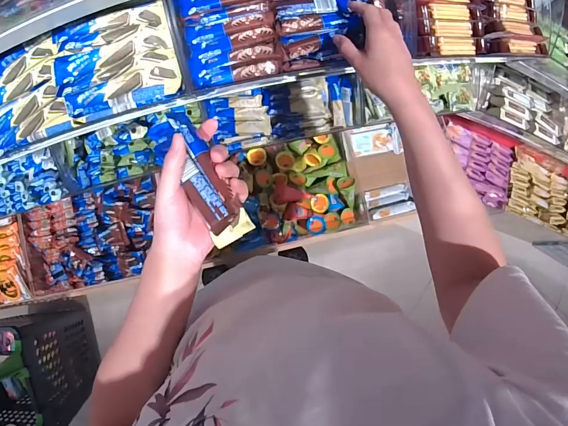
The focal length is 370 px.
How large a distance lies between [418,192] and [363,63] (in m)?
0.152

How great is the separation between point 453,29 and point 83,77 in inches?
19.35

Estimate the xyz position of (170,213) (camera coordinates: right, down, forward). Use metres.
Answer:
(-0.109, 0.000, 0.345)

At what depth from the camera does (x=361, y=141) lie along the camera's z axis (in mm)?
950

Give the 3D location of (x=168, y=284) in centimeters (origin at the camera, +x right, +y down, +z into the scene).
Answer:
(-11.4, 7.1, 34.8)

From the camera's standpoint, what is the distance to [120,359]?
0.332m

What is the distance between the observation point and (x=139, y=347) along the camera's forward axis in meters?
0.334

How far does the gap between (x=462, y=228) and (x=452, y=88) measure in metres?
0.519

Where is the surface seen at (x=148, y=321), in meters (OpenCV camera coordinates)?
(-0.135, 0.109, 0.341)

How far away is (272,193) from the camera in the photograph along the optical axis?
3.058ft

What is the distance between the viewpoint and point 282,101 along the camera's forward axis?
0.702 m

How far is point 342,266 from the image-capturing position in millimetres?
1399

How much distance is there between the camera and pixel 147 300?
1.138 ft

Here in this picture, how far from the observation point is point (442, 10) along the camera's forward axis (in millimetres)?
432

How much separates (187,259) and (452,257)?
0.267 meters

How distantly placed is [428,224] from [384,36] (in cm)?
21.2

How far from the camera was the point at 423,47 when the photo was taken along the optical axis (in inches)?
17.42
